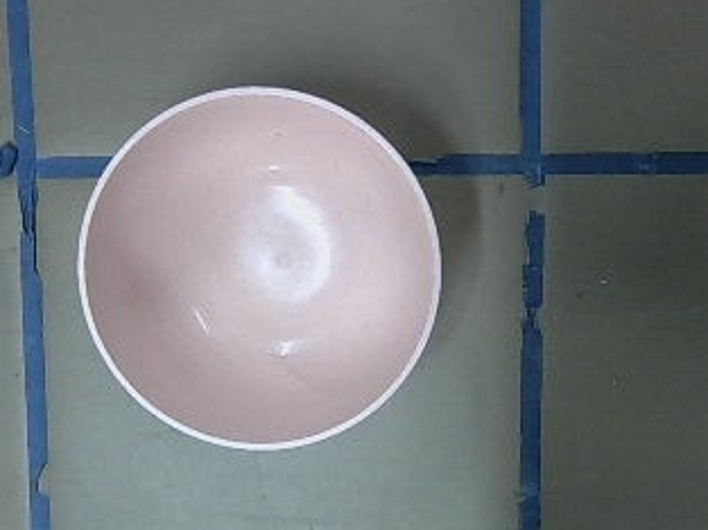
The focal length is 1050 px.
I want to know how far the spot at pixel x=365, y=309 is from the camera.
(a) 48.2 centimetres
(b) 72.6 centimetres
(a) 48.2 centimetres
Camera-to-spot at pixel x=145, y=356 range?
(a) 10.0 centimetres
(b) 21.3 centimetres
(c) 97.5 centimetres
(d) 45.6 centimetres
(d) 45.6 centimetres
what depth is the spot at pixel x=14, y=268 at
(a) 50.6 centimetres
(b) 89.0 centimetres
(a) 50.6 centimetres
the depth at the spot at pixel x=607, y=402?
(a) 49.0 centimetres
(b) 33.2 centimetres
(a) 49.0 centimetres
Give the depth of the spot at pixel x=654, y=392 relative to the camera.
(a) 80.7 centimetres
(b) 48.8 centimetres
(b) 48.8 centimetres
